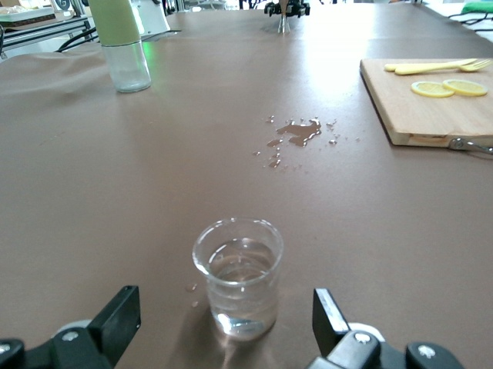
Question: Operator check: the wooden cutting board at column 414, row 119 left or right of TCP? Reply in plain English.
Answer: For the wooden cutting board, it's right.

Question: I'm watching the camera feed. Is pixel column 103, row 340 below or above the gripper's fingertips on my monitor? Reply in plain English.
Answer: Pixel column 103, row 340 appears below the gripper's fingertips in the photo.

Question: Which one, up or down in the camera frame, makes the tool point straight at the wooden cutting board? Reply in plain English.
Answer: Go up.

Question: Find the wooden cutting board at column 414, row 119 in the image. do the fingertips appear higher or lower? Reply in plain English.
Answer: The fingertips are lower in the image.

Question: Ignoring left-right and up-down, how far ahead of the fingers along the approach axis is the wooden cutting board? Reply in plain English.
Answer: I'd say 21.6 centimeters.

